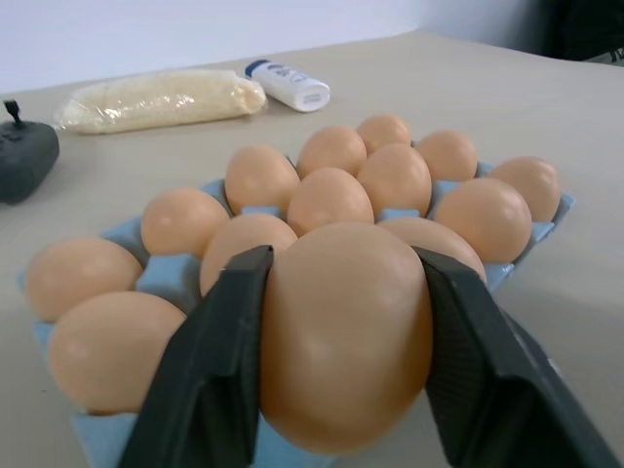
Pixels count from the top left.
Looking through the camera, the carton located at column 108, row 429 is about 11 centimetres away.
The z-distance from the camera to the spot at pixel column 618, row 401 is 14 centimetres.
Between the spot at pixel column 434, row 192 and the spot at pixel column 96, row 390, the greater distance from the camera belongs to the spot at pixel column 434, row 192.
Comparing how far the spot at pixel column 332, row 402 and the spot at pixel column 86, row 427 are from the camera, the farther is the spot at pixel column 86, row 427.
